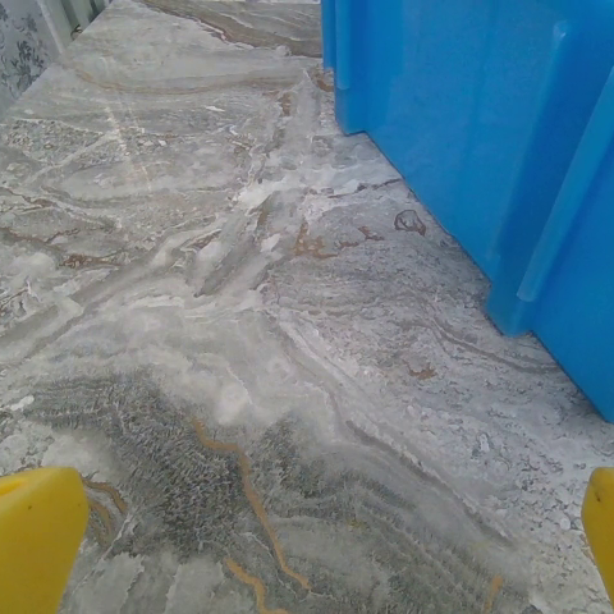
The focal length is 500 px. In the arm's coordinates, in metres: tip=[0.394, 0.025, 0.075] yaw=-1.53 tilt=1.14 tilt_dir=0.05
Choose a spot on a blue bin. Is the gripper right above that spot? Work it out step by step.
Blue bin: pixel (555, 128)
Spot straight below the gripper: (336, 569)
Error right in the image ≈ 0.056 m
Error up in the image ≈ 0.082 m
Image right, in the arm's axes = (cos(yaw), sin(yaw)) = (cos(-1.53), sin(-1.53)) = (0.041, -0.999)
Image up, in the arm's axes = (-sin(yaw), cos(yaw)) = (0.999, 0.041)
Move = error right * image right + error up * image up = 0.056 * (0.041, -0.999) + 0.082 * (0.999, 0.041) = (0.084, -0.053) m
New position = tip + move = (0.394, 0.025) + (0.084, -0.053) = (0.478, -0.028) m
Distance to move = sqrt(0.084^2 + (-0.053)^2) = 0.099 m
Lined up (within 0.02 m)? 0.099 >= 0.02, so no
